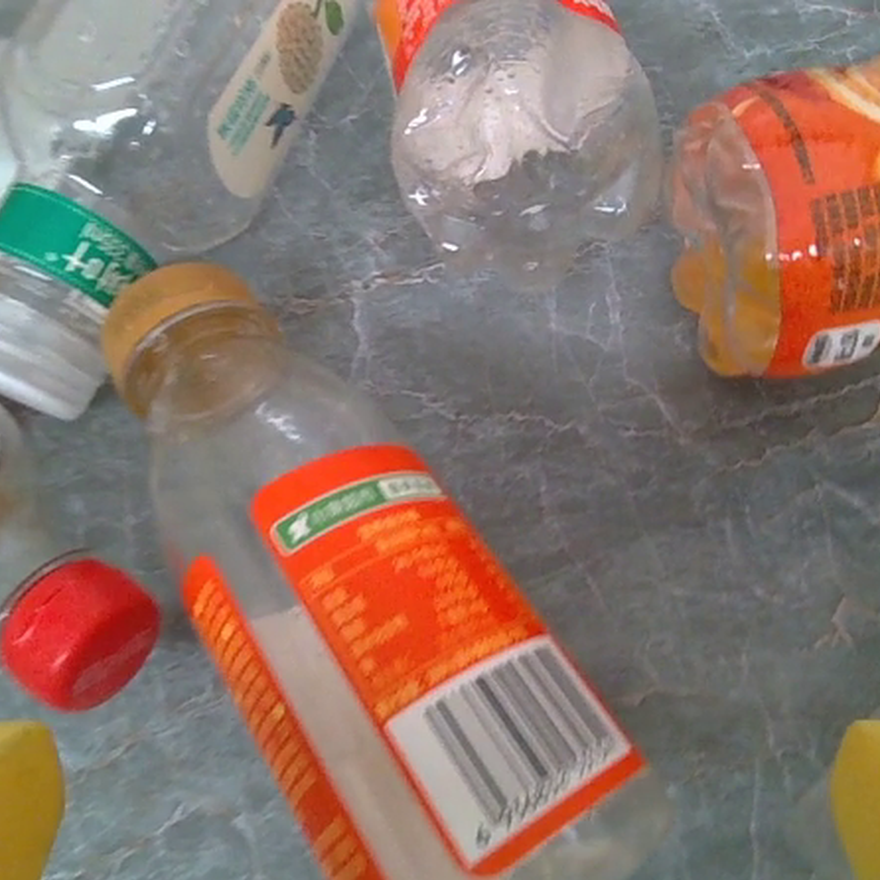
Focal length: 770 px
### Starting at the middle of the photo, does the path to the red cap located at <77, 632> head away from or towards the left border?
towards

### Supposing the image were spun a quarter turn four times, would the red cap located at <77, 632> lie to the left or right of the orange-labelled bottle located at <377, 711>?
left

